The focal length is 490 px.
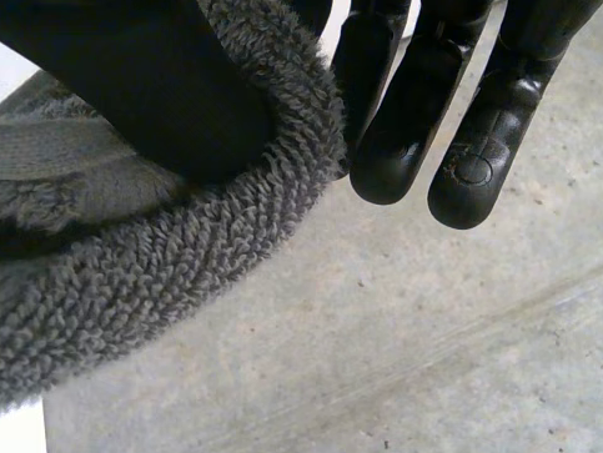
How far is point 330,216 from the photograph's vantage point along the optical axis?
0.795 metres

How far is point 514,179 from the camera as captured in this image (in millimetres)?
762

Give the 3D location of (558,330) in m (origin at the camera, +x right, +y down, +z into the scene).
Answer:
(0.340, 0.137, 0.642)

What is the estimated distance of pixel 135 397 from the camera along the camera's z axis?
70.1cm

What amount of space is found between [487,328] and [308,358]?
24.6 cm

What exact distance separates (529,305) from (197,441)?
482 mm

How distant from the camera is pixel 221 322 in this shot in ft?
2.412

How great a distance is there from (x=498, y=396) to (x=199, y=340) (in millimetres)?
417

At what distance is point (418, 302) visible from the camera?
697mm

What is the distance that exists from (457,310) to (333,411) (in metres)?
0.217

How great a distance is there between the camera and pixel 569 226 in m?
0.707

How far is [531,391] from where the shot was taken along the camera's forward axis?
0.614 m

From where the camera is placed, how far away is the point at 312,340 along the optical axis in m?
0.698

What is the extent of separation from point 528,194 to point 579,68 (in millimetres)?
283

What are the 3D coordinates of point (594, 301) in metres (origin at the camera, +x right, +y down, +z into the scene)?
(0.394, 0.101, 0.650)

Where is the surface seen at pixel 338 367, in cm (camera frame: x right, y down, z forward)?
(5.1, 19.2, 67.3)

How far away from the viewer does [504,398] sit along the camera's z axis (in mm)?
616

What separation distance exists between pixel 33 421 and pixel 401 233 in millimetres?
585
